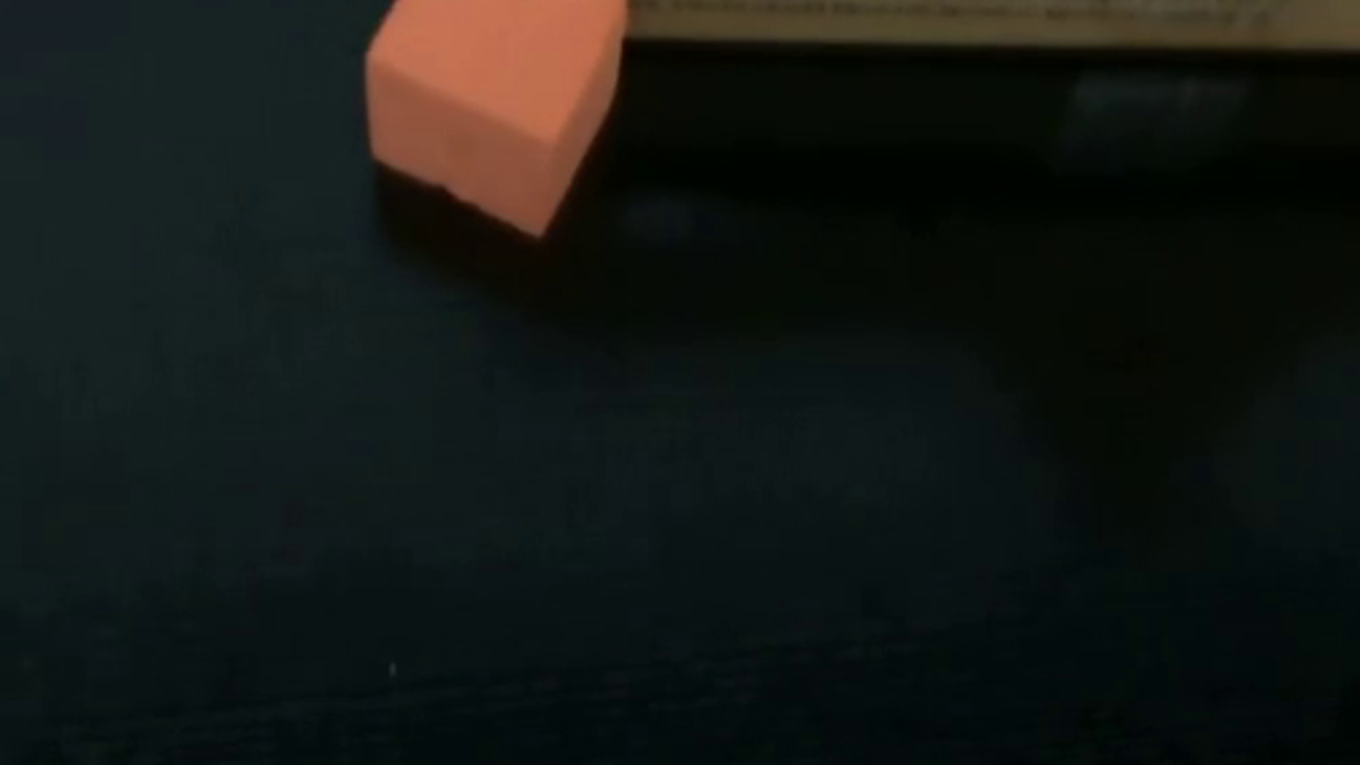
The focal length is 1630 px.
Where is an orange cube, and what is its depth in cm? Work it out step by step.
Position in the image: (496, 47)
Opposite edges: (386, 21), (599, 125)
Size in the image = sqrt((599 - 386)^2 + (125 - 21)^2) = 237 px
Actual size: about 4.5 cm
Distance from the camera = focal length * actual size / size in the image = 1630 * 4.5 / 237 = 30.9 cm
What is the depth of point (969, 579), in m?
0.33
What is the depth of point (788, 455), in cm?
33.1
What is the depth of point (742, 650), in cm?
31.4
